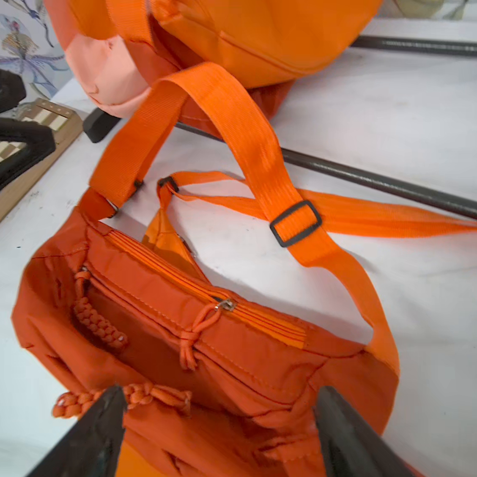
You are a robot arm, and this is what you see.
1. If the gripper's shell got scuffed by the strap at <336, 206>, which side, left or right in the camera's view, would the scuff least likely be on?
(A) left (B) right
A
2. To tap the strap at <336, 206> on the edge nearest to the gripper, which edge should the gripper aim for, right or left as seen by the camera?
(A) left (B) right
A
